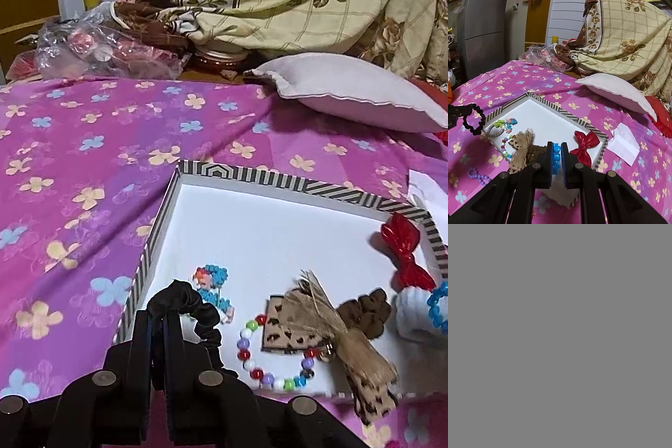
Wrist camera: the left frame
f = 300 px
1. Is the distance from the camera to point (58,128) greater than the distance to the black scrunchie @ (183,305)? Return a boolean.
True
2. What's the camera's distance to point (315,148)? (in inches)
It's 18in away.
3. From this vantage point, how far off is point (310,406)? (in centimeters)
About 7cm from the camera.
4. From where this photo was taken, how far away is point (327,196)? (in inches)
Depth: 13in.
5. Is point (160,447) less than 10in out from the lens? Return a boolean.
True
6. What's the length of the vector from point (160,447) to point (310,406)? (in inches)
Estimated: 6in.
